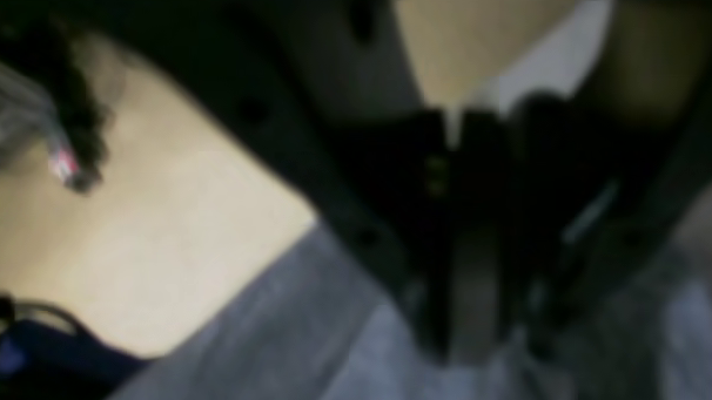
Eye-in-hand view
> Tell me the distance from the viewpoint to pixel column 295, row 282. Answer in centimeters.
25.6 centimeters
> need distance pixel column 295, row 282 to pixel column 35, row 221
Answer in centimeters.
170.0 centimeters
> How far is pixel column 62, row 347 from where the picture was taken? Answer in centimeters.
47.4 centimeters
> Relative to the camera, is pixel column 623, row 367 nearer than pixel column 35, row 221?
Yes
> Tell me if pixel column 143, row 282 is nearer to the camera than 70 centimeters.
No
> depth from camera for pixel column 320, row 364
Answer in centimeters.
24.1 centimeters
